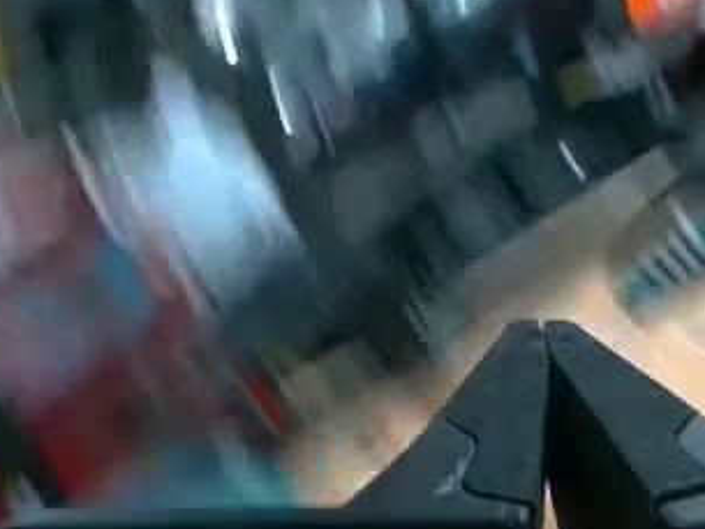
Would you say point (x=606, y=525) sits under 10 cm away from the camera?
yes
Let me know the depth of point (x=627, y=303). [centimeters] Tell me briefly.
The distance from the camera to point (x=627, y=303) is 61.2 cm.
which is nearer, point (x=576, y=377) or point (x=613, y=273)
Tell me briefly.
The nearer to the camera, of point (x=576, y=377) and point (x=613, y=273), is point (x=576, y=377).
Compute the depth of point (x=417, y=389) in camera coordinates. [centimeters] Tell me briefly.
Along the camera's viewing axis, point (x=417, y=389) is 80.7 cm out.
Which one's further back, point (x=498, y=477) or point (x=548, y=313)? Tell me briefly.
Of point (x=498, y=477) and point (x=548, y=313), the one sitting further away is point (x=548, y=313).
